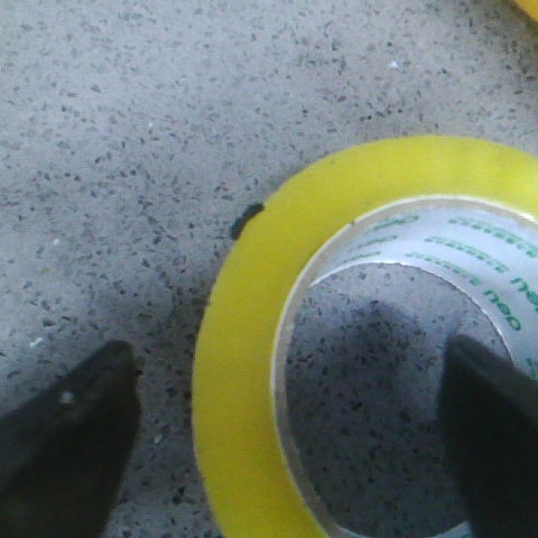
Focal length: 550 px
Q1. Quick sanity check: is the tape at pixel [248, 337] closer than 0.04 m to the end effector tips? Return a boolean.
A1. True

